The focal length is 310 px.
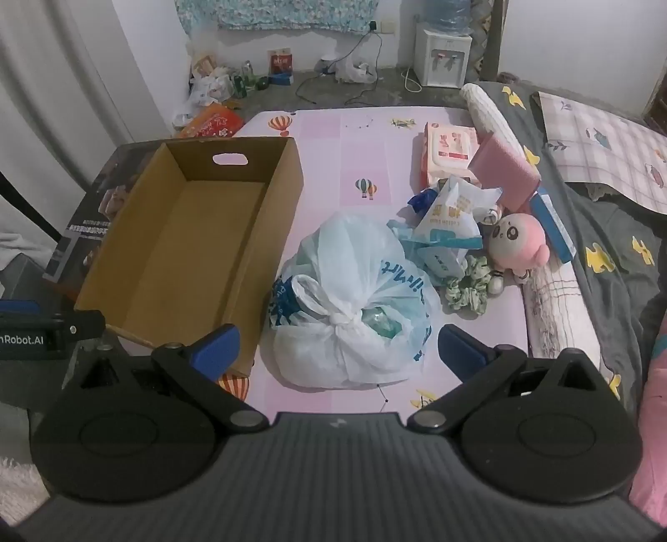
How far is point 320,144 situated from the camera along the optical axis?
62.4 centimetres

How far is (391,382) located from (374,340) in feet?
0.28

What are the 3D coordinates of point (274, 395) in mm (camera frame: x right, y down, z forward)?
(-88, 188, 388)

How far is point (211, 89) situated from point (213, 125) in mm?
398

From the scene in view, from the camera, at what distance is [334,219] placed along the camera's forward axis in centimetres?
40.1

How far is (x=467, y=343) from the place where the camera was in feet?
0.34

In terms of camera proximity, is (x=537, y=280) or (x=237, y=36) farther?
(x=237, y=36)

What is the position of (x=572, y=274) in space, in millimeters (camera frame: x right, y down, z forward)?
(351, 25, 366)

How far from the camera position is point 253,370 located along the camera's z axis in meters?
0.40

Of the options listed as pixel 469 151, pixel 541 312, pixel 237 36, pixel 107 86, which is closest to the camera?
pixel 541 312

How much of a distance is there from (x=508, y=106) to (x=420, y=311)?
0.51m

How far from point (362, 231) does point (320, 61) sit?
170.5 cm

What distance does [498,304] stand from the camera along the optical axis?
1.317 ft

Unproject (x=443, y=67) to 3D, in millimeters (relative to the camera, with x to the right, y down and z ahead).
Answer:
(588, -1067, 1410)

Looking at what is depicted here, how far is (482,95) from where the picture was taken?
0.56 meters

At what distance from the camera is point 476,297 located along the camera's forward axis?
0.39 m

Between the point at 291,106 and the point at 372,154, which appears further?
the point at 291,106

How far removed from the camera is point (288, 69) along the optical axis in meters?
1.64

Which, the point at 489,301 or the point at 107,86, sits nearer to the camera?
the point at 489,301

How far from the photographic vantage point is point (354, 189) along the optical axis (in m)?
0.55

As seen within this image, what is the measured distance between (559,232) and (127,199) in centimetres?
68.6

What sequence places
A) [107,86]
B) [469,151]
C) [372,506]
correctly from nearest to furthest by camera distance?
1. [372,506]
2. [469,151]
3. [107,86]

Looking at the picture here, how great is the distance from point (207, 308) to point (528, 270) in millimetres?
494
